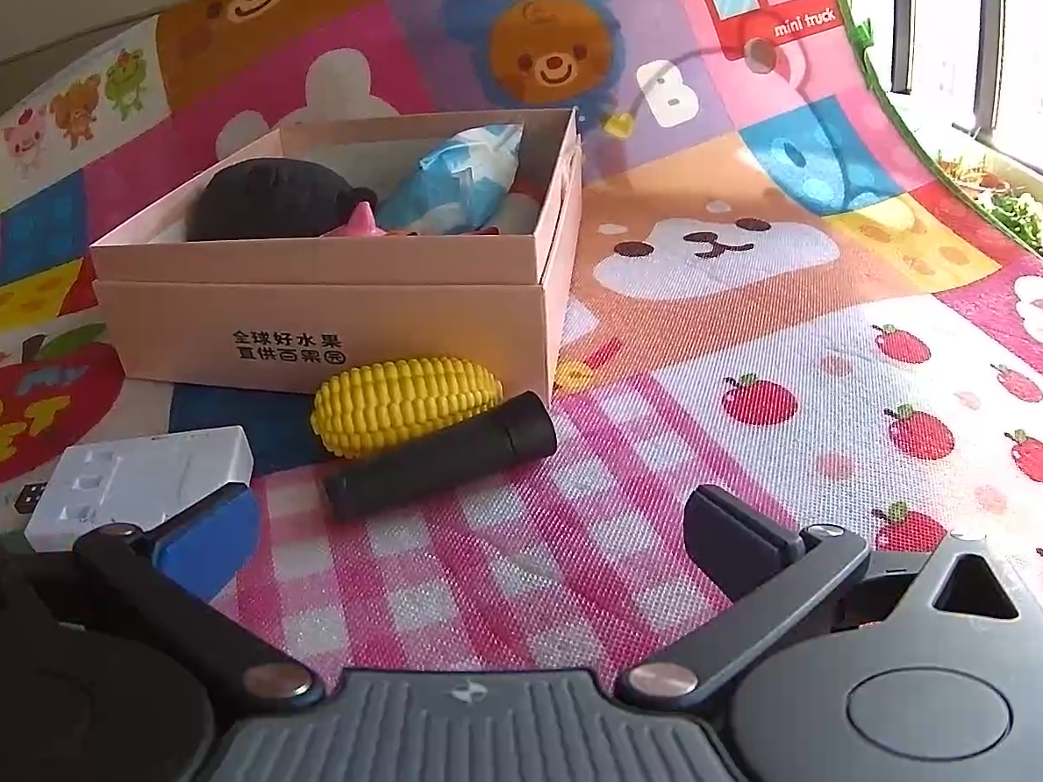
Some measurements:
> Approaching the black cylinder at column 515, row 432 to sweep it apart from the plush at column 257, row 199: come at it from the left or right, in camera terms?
left
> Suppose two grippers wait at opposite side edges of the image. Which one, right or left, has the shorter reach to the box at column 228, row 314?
left
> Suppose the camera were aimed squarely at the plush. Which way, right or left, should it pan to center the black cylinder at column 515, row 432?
right
